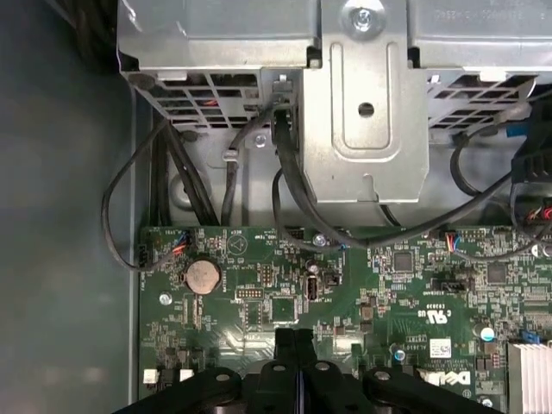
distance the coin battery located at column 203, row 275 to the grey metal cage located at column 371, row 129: 0.13 metres
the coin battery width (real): 0.02 metres
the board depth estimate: 0.21 metres
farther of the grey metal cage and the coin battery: the coin battery
